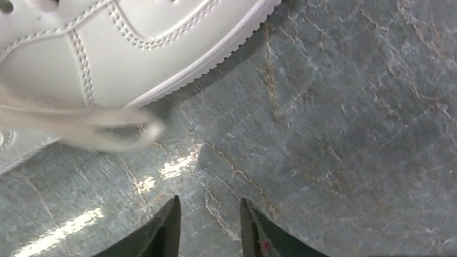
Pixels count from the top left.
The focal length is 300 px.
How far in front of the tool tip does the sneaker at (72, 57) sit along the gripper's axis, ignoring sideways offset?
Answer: 1.9 cm.
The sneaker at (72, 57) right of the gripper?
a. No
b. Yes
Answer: a
